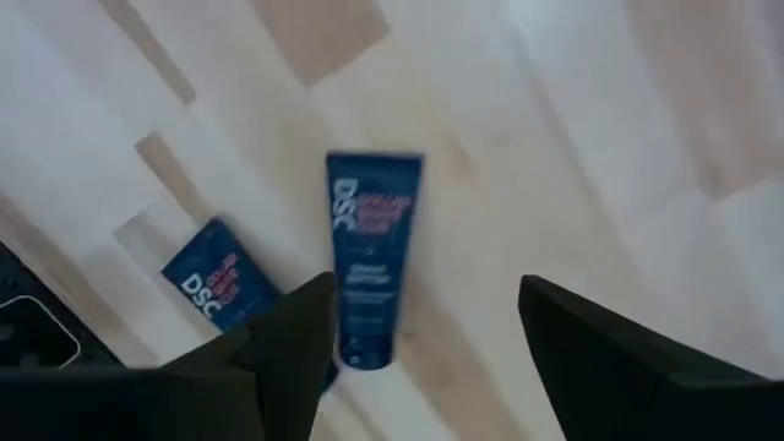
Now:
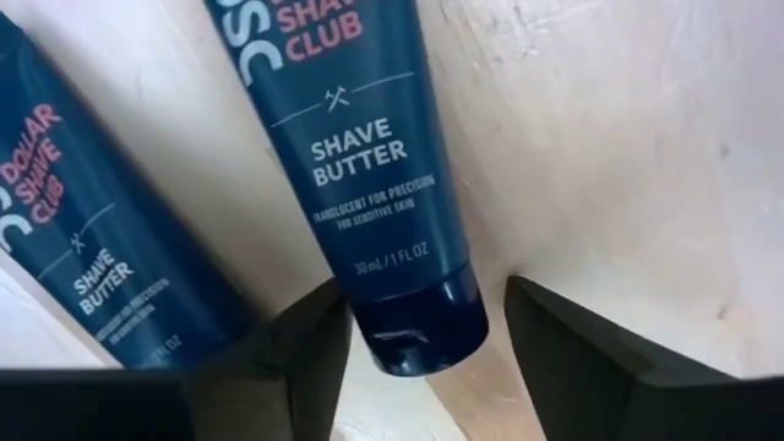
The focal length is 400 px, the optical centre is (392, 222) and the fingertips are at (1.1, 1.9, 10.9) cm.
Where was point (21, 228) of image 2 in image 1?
[216, 307]
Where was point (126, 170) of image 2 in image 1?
[258, 274]
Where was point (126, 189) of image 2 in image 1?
[263, 288]
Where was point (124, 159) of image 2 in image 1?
[257, 269]
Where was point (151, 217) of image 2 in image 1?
[267, 293]
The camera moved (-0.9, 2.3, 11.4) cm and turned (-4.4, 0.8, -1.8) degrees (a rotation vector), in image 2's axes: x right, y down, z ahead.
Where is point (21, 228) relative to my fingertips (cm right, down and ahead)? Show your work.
Match in image 1: (216, 307)
Lens distortion: small
Corrected for the turn = (216, 307) rotated by (4.4, -0.8, 1.8) degrees = (209, 270)
Parallax in x = 209 − 21 = 188 px
Pixels from centre = 209 − 392 = -183 px
Depth = (focal length × move right − pixels from centre × move ahead) / parallax = (400 × (-0.9) − (-183) × 11.4) / 188 = (-360 − (-2086.2)) / 188 = 1726.2 / 188 = 9.2 cm
Right of the camera = (x − centre x) × depth / focal length = (21 − 392) × 9.2 / 400 = -8.5 cm
Down from the camera = (y − centre y) × depth / focal length = (228 − 222) × 9.2 / 400 = 0.1 cm
Offset = (right, down, depth) − fingertips = (-8.5, 0.1, 9.2) − (1.1, 1.9, 10.9) = (-9.6, -1.8, -1.7) cm
Between the fingers? no
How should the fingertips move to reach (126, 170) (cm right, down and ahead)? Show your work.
Match in image 1: (258, 274)
Lens distortion: small
Corrected for the turn = (258, 274) rotated by (4.4, -0.8, 1.8) degrees = (252, 239)
Parallax in x = 252 − 126 = 126 px
Pixels from centre = 252 − 392 = -140 px
Depth = (focal length × move right − pixels from centre × move ahead) / parallax = (400 × (-0.9) − (-140) × 11.4) / 126 = (-360 − (-1596)) / 126 = 1236 / 126 = 9.8 cm
Right of the camera = (x − centre x) × depth / focal length = (126 − 392) × 9.8 / 400 = -6.5 cm
Down from the camera = (y − centre y) × depth / focal length = (170 − 222) × 9.8 / 400 = -1.3 cm
Offset = (right, down, depth) − fingertips = (-6.5, -1.3, 9.8) − (1.1, 1.9, 10.9) = (-7.6, -3.2, -1.1) cm
Between the fingers? no
